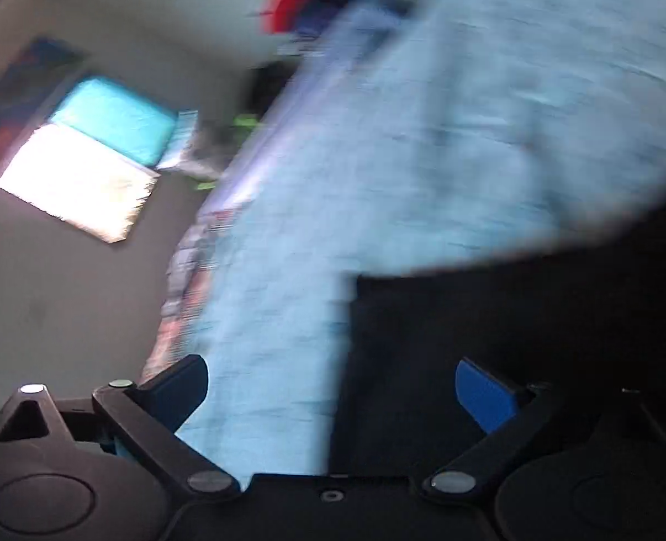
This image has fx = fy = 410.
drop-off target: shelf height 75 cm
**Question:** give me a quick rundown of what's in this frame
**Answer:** A blurry, tilted indoor view over a light blue fabric-like surface with a large black item on it, a bright window at the upper left, and two black gripper fingers with blue pads at the bottom.

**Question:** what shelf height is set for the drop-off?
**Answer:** 75 cm

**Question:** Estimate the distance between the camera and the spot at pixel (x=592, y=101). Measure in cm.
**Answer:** 18.5 centimeters

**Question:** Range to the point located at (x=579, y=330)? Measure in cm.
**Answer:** 13.3 centimeters

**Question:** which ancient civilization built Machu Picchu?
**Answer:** The Inca

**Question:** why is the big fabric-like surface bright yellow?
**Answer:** It isn't, it's light blue.

